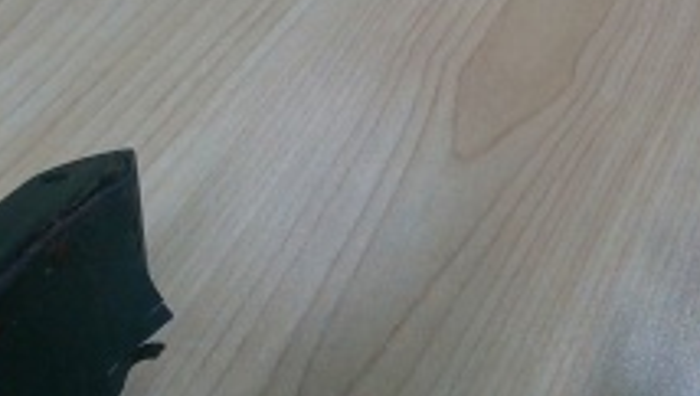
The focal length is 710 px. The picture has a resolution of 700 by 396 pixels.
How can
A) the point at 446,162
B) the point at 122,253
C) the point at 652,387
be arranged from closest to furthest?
the point at 122,253
the point at 652,387
the point at 446,162

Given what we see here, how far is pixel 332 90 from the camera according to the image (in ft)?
0.505

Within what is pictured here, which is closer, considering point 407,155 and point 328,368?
point 328,368

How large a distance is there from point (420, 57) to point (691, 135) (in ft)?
0.198

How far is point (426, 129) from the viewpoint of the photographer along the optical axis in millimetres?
147

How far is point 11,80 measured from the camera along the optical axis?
0.161 m

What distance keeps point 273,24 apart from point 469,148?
0.057 m

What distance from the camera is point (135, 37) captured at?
16.7 centimetres

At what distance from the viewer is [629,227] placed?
131 mm

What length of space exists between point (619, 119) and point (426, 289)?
0.189 ft

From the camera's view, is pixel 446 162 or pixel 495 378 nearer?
pixel 495 378

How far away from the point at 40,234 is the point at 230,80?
0.089 metres

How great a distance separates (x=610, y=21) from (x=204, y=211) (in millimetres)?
102

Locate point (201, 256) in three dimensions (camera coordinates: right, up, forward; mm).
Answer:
(-27, -11, 133)

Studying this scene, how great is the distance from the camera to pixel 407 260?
13.0 centimetres

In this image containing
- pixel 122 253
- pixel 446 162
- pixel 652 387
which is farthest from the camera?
pixel 446 162

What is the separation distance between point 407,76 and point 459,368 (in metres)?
0.067

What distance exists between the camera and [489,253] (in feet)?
0.426

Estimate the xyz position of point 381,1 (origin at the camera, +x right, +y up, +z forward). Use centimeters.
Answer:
(0.8, 4.8, 17.0)

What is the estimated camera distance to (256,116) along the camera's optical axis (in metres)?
0.151

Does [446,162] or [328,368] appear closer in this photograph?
[328,368]

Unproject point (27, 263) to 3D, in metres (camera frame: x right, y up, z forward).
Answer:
(-0.031, -0.006, 0.070)

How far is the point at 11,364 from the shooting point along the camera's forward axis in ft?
0.222
